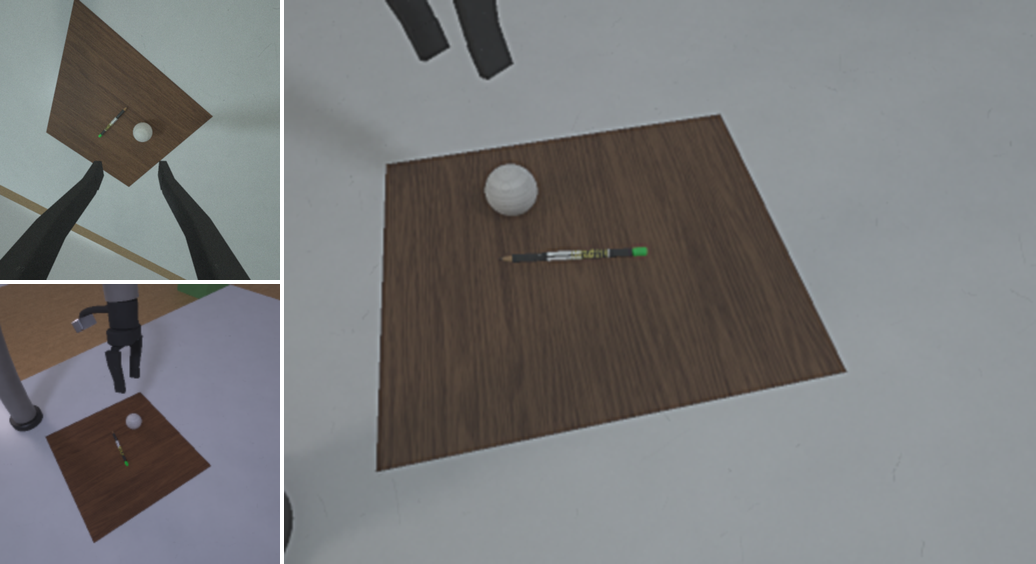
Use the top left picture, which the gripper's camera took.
Measured along the approach axis, the fingertips are short of the ball by 10.1 centimeters.
The forward offset of the pencil from the gripper's fingertips along the approach axis is 15.2 centimeters.
In the wrist camera frame, the gripper points at the pencil by going up.
To bring the tool in line with the pencil, nudge it left.
Seen from the wrist camera, the ball sits off the gripper axis vertically, at 0.8 centimeters up.
